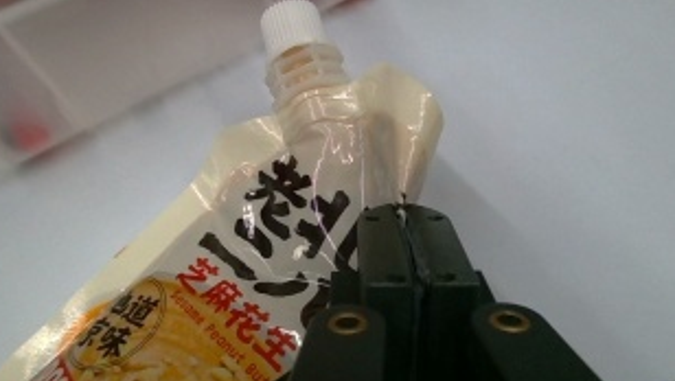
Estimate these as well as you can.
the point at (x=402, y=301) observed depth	8cm.
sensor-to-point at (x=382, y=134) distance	12cm.
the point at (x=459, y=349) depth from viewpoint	7cm.
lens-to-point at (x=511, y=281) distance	13cm.
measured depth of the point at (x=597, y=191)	15cm.
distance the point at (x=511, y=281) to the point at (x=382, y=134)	6cm.
